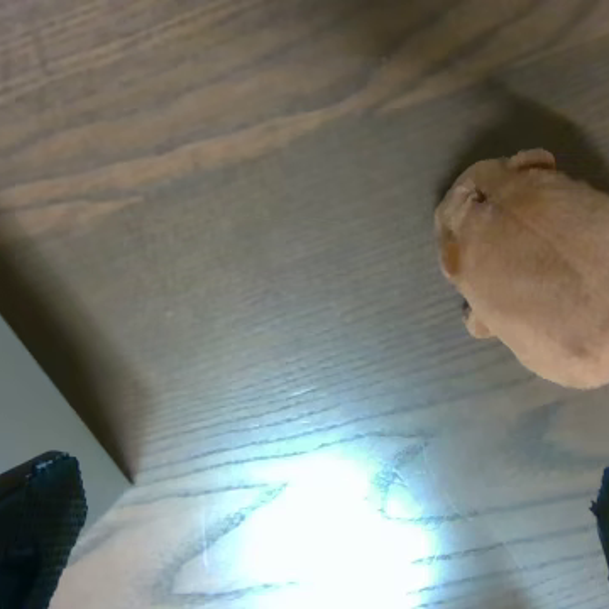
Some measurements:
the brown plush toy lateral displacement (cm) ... 8.8 right
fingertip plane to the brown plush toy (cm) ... 13.7
